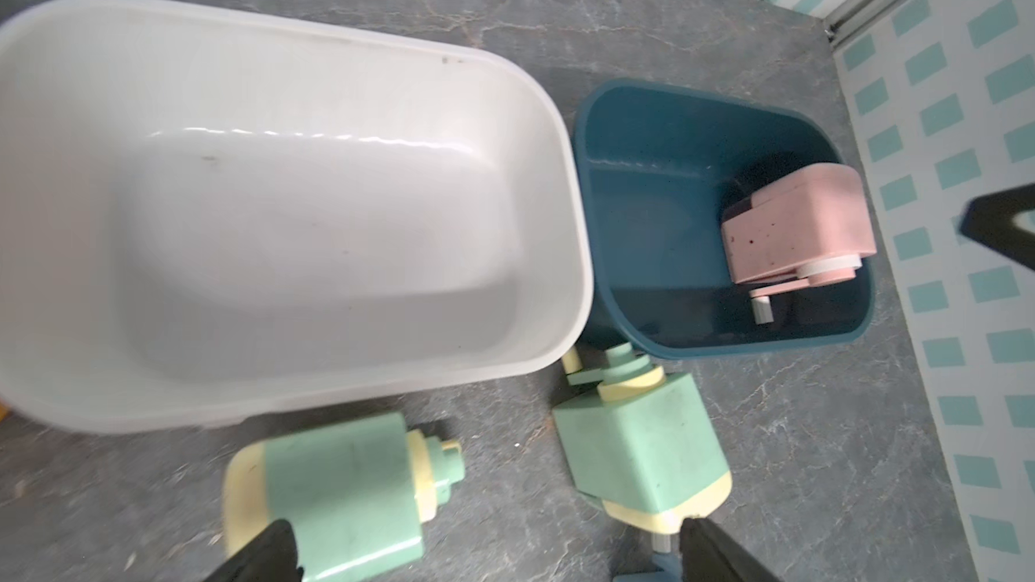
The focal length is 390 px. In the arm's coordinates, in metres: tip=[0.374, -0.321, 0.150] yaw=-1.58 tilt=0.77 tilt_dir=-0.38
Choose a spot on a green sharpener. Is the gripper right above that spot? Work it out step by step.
Green sharpener: at (345, 501)
Where the gripper would land: (431, 501)
Offset right in the picture ≈ -0.031 m
Offset up in the picture ≈ 0.003 m
Picture right, in the arm's axes = (cos(yaw), sin(yaw)) = (cos(-1.58), sin(-1.58)) = (-0.009, -1.000)
Picture up, in the arm's axes = (-sin(yaw), cos(yaw)) = (1.000, -0.009)
Move = offset right × picture right + offset up × picture up = -0.031 × (-0.009, -1.000) + 0.003 × (1.000, -0.009) = (0.003, 0.031) m
Goal = tip + move = (0.374, -0.321) + (0.003, 0.031) = (0.377, -0.290) m
Distance to move = √(0.003² + 0.031²) = 0.031 m
Lined up (within 0.02 m)? 0.031 ≥ 0.02, so no
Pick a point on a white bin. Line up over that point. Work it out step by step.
White bin: at (259, 230)
Where the gripper would land: (431, 501)
Offset right in the picture ≈ -0.085 m
Offset up in the picture ≈ 0.126 m
Picture right, in the arm's axes = (cos(yaw), sin(yaw)) = (cos(-1.58), sin(-1.58)) = (-0.009, -1.000)
Picture up, in the arm's axes = (-sin(yaw), cos(yaw)) = (1.000, -0.009)
Move = offset right × picture right + offset up × picture up = -0.085 × (-0.009, -1.000) + 0.126 × (1.000, -0.009) = (0.127, 0.084) m
Goal = tip + move = (0.374, -0.321) + (0.127, 0.084) = (0.501, -0.237) m
Distance to move = √(0.127² + 0.084²) = 0.152 m
Lined up to begin with (within 0.02 m)? 0.152 ≥ 0.02, so no
